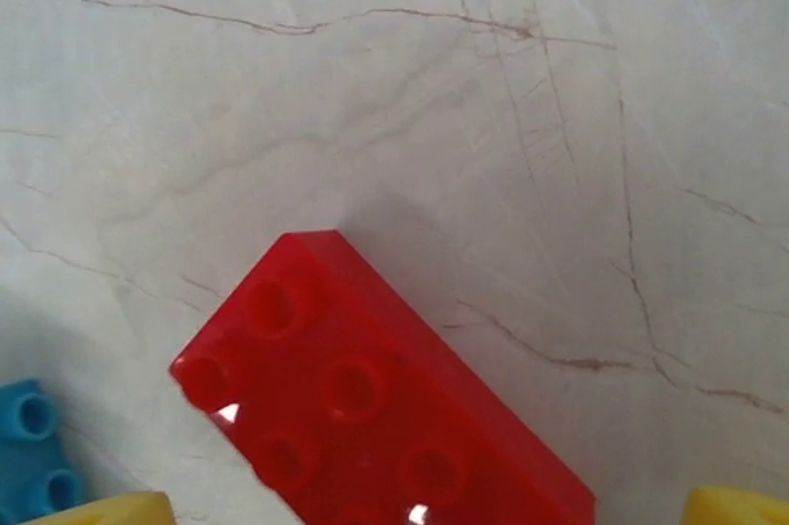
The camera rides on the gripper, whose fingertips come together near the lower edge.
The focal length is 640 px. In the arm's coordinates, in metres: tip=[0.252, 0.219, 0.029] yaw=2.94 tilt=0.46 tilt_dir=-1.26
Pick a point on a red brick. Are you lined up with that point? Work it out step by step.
Red brick: pixel (383, 466)
Spot straight below the gripper: (426, 522)
Error right in the picture ≈ -0.005 m
Error up in the picture ≈ 0.010 m
Picture right, in the arm's axes = (cos(yaw), sin(yaw)) = (cos(2.94), sin(2.94)) = (-0.980, 0.200)
Picture up, in the arm's axes = (-sin(yaw), cos(yaw)) = (-0.200, -0.980)
Move = error right × picture right + error up × picture up = -0.005 × (-0.980, 0.200) + 0.010 × (-0.200, -0.980) = (0.003, -0.011) m
Target = tip + move = (0.252, 0.219) + (0.003, -0.011) = (0.255, 0.208) m
Distance to move = √(0.003² + (-0.011)²) = 0.011 m
Lined up (within 0.02 m)? 0.011 < 0.02, so yes
